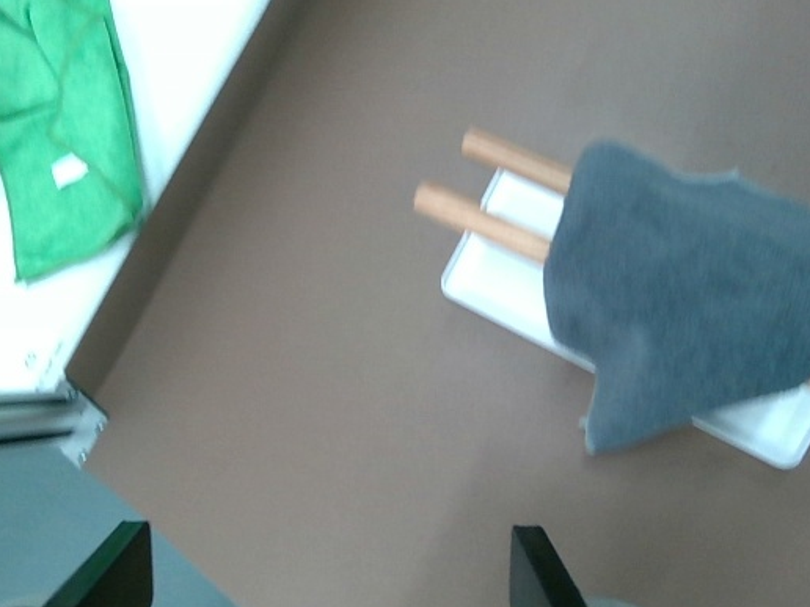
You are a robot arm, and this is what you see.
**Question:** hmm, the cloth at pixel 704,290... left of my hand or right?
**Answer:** right

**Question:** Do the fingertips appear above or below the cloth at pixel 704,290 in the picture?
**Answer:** below

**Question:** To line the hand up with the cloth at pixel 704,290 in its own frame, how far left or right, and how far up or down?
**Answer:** right 150 mm, then up 60 mm

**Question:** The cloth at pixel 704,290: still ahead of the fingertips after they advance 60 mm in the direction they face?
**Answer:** yes

